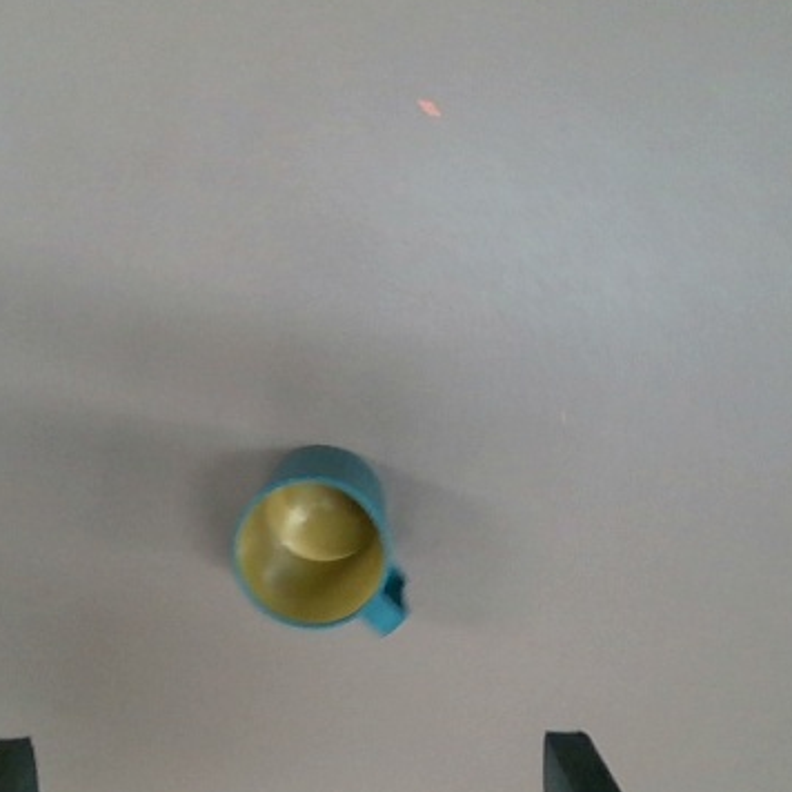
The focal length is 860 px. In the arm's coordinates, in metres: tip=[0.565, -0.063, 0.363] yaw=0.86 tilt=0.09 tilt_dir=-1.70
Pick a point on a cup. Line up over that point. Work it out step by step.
Cup: at (314, 566)
Going straight down, the gripper lands at: (370, 435)
Offset right in the picture: about -0.035 m
Offset up in the picture: about -0.079 m
Picture right, in the arm's axes = (cos(yaw), sin(yaw)) = (cos(0.86), sin(0.86)) = (0.652, 0.758)
Picture up, in the arm's axes = (-sin(yaw), cos(yaw)) = (-0.758, 0.652)
Move = offset right * picture right + offset up * picture up = -0.035 * (0.652, 0.758) + (-0.079) * (-0.758, 0.652) = (0.037, -0.078) m
New position = tip + move = (0.565, -0.063) + (0.037, -0.078) = (0.602, -0.141) m
Distance to move = sqrt(0.037^2 + (-0.078)^2) = 0.086 m
Lined up before moving (within 0.02 m)? 0.086 >= 0.02, so no
